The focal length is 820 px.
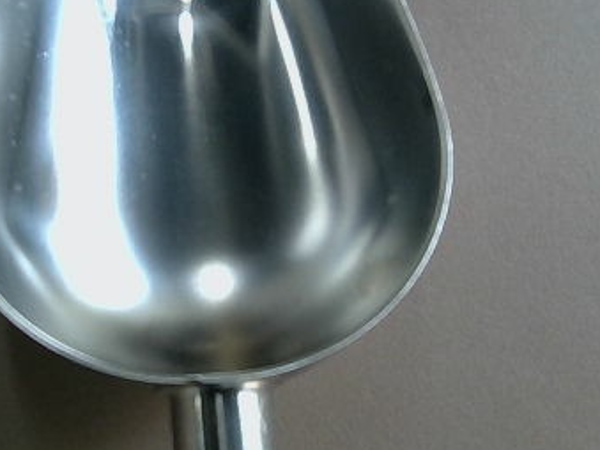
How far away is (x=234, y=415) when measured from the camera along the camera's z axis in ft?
0.449

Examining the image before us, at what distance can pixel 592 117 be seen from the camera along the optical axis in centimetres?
21.4

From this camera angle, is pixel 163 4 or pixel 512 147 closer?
pixel 163 4

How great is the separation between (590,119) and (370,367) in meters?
0.083

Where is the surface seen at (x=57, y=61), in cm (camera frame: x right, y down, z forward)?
(-5.2, -3.5, 17.1)

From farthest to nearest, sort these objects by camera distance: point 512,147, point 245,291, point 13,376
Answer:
point 512,147 > point 13,376 > point 245,291

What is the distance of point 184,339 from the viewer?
152 mm

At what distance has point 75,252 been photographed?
0.516 feet

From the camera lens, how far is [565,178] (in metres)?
0.210

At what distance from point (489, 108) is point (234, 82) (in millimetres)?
70

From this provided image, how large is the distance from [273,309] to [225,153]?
36 mm

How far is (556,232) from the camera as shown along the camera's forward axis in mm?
207

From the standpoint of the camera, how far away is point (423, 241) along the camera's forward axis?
15.0cm

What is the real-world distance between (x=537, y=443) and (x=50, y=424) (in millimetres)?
113

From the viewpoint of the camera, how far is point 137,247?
16.1 centimetres

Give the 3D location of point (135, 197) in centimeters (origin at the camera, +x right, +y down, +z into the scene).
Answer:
(-3.4, -0.6, 16.6)

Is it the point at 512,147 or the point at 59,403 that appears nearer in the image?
the point at 59,403

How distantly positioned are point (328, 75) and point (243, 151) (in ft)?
0.078

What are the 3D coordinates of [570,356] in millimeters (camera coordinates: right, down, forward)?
(64, 31, 202)

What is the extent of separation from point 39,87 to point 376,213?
7.4cm

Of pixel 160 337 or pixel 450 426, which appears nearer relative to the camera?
pixel 160 337

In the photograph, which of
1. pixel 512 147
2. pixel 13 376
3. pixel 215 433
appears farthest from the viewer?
pixel 512 147

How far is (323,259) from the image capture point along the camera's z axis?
0.159 m
